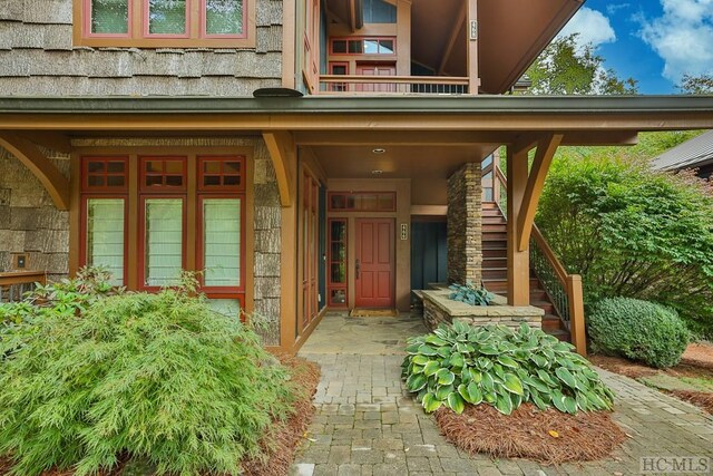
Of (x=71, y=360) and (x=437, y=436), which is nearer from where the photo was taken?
(x=71, y=360)

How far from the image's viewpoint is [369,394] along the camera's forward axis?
330cm

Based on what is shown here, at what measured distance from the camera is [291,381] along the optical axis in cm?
305

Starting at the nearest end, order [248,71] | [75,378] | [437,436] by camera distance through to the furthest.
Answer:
[75,378], [437,436], [248,71]

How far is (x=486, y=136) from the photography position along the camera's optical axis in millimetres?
4203

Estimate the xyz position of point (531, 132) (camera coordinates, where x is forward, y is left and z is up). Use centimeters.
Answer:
(399, -196, 118)

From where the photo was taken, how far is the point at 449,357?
3205 millimetres

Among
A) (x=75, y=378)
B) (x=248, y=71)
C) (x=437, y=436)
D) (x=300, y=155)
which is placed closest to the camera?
(x=75, y=378)

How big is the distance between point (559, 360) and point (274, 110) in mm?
3428

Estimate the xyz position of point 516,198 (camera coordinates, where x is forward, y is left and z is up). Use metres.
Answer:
(4.50, -2.01, 0.49)

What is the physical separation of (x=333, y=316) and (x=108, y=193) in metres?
4.13

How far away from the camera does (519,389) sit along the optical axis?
2.82m

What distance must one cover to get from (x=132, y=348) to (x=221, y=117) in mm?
2197

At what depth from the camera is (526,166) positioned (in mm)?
4477

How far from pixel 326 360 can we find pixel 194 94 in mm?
3326

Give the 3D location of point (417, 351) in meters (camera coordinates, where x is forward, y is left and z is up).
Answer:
(3.53, -0.60, -1.12)

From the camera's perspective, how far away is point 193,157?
13.8 ft

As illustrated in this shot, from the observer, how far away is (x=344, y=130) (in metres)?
3.85

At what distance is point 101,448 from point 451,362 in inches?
97.7

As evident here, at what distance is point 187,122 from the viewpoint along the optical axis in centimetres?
339

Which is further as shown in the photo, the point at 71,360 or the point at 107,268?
the point at 107,268

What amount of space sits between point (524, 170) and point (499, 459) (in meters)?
3.37

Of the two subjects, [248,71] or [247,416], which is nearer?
[247,416]
